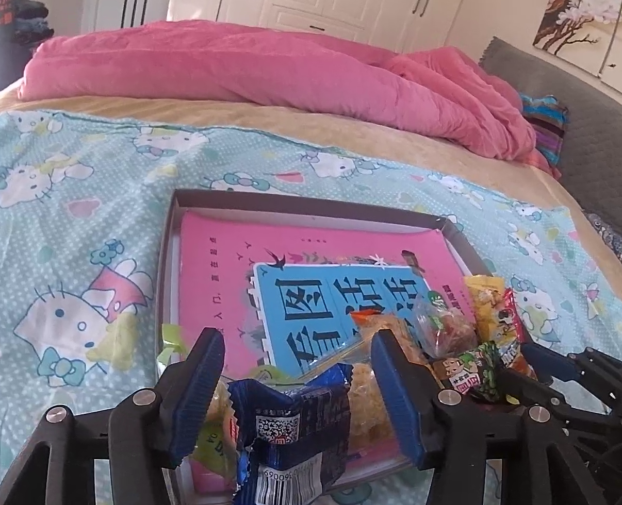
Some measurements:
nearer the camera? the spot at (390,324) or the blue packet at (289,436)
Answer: the blue packet at (289,436)
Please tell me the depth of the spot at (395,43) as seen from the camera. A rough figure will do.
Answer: around 2.29 meters
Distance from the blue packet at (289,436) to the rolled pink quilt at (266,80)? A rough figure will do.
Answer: around 0.57 meters
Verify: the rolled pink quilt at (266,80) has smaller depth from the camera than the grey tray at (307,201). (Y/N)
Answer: N
